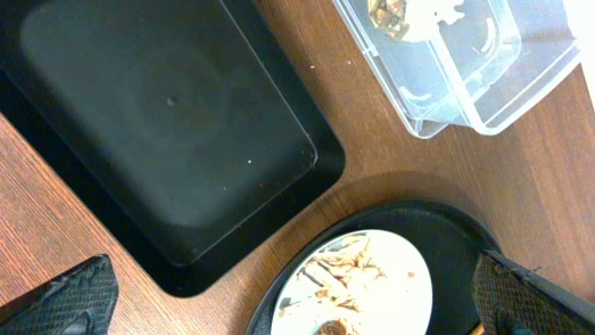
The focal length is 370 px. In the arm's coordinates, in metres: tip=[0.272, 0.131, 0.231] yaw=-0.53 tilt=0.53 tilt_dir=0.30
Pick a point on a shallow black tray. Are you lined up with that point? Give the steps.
Shallow black tray: at (104, 31)
Spot straight below the gripper: (194, 161)
Gap right in the image ≈ -0.067 m
Gap up in the image ≈ 0.102 m
Image right, in the arm's axes = (cos(yaw), sin(yaw)) = (cos(-0.53), sin(-0.53)) = (0.863, -0.506)
Image up, in the arm's axes = (-sin(yaw), cos(yaw)) = (0.506, 0.863)
Move = gap right × image right + gap up × image up = -0.067 × (0.863, -0.506) + 0.102 × (0.506, 0.863) = (-0.006, 0.122) m
Goal = tip + move = (0.272, 0.131) + (-0.006, 0.122) = (0.266, 0.253) m
Length of the move = √((-0.006)² + 0.122²) = 0.122 m
Lined up (within 0.02 m)? 0.122 ≥ 0.02, so no
